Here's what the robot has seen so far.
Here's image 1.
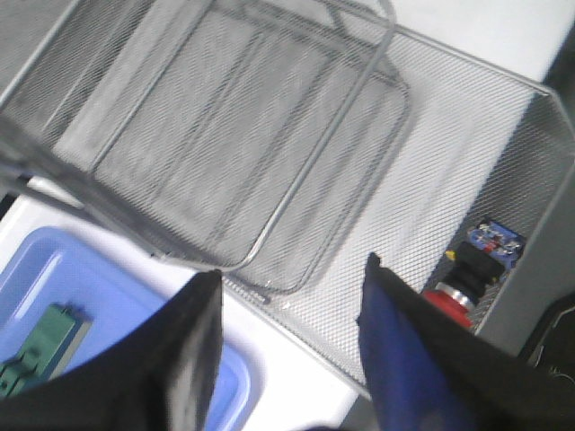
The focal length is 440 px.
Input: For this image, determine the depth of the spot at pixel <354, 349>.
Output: 43.9 centimeters
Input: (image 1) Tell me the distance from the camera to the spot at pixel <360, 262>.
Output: 45.8 centimeters
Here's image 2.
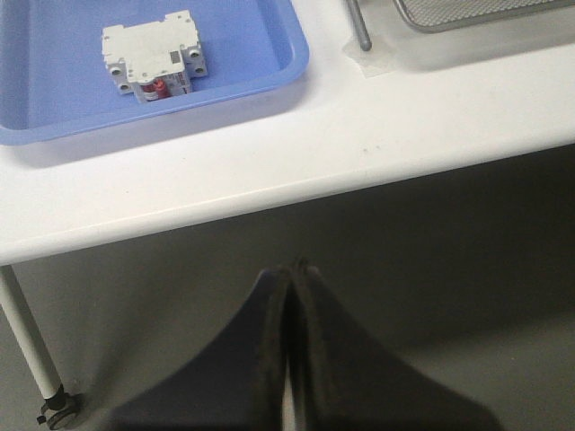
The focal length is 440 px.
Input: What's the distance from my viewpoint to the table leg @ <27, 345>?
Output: 74.2 centimeters
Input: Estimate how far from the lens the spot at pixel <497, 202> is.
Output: 104.3 centimeters
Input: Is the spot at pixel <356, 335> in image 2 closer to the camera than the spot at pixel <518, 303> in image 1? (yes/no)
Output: Yes
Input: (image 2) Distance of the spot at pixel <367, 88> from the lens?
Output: 37.9 centimeters
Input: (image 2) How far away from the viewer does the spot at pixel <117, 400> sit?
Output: 97.3 centimeters
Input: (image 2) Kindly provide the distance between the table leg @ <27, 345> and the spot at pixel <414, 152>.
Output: 72.4 centimeters
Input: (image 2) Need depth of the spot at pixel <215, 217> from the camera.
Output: 33.7 centimeters
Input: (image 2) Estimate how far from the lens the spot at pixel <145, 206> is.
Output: 33.2 centimeters
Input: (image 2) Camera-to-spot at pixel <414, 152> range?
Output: 34.6 centimeters
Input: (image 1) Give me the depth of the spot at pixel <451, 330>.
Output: 8.4 centimeters
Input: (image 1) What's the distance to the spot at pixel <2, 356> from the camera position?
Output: 52.7 centimeters
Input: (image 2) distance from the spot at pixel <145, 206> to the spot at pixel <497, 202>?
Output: 92.9 centimeters
